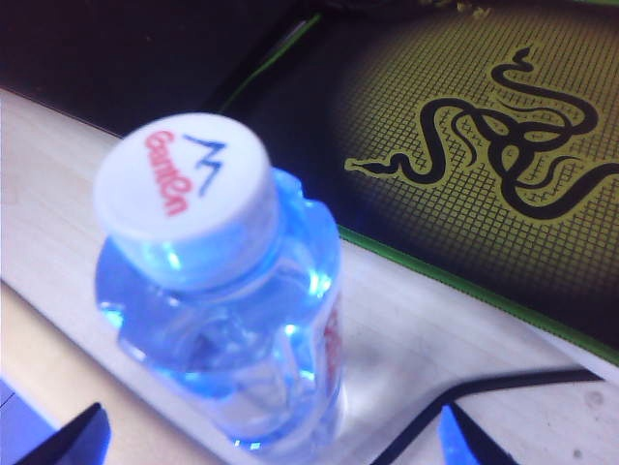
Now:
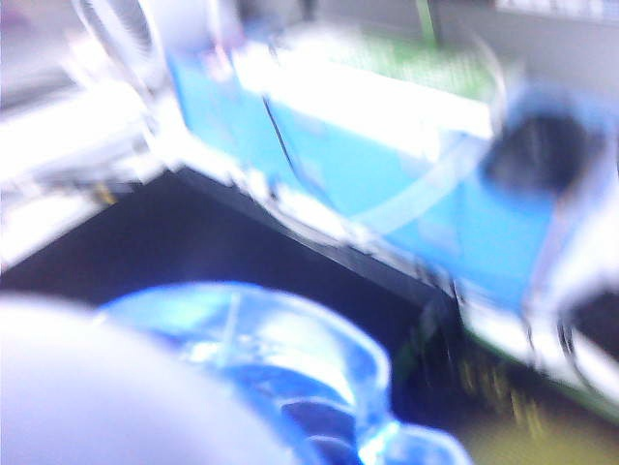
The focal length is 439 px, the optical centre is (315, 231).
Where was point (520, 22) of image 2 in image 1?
out of view
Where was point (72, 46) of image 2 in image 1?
out of view
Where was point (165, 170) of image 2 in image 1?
out of view
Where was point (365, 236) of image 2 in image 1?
out of view
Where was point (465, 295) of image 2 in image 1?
out of view
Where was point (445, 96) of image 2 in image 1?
out of view
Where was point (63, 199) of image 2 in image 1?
out of view
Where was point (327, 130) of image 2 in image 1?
out of view
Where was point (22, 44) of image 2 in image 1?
out of view
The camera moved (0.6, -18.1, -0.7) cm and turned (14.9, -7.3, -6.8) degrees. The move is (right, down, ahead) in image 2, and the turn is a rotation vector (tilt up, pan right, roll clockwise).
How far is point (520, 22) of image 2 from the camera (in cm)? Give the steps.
Match in image 1: out of view, so can't triangulate
Depth ≈ 45.4 cm
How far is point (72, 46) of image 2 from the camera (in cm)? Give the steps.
Match in image 1: out of view, so can't triangulate
Depth ≈ 75.4 cm
